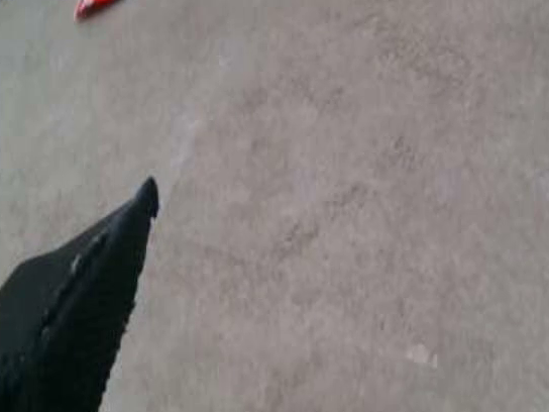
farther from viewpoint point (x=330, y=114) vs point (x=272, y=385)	point (x=330, y=114)
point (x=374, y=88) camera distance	60 centimetres
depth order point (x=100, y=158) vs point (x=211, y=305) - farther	point (x=100, y=158)
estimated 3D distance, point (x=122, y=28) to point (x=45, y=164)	23 centimetres
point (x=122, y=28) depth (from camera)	91 centimetres
